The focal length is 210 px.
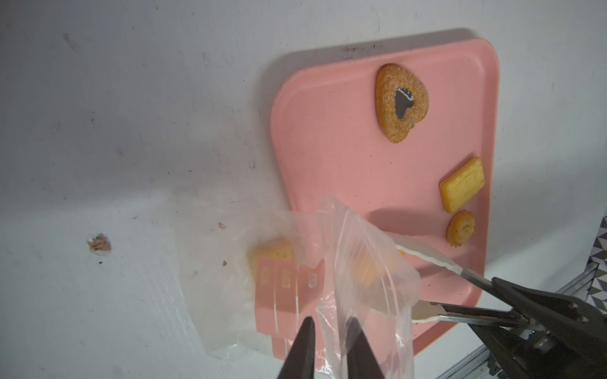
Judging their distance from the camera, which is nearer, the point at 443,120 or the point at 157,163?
the point at 157,163

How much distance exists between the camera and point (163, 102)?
120 mm

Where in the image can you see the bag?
[360, 249]

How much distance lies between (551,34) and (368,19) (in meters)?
0.241

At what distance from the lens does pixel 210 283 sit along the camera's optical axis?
0.156 m

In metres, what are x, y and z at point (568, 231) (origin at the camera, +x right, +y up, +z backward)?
(0.458, -0.050, -0.387)

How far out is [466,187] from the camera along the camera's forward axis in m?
0.221

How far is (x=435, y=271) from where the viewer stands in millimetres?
253

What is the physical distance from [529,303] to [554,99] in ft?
0.816

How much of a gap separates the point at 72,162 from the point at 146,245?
0.055 metres

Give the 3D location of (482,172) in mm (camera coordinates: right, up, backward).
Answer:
(173, 29, -226)

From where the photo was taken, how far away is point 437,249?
9.58 inches

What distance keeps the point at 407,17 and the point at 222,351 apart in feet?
0.952

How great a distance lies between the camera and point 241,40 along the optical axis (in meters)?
0.127

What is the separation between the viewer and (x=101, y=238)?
0.410ft

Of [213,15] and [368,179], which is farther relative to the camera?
[368,179]

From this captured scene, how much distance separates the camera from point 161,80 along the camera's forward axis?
0.118m

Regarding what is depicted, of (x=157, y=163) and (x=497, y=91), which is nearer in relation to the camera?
(x=157, y=163)
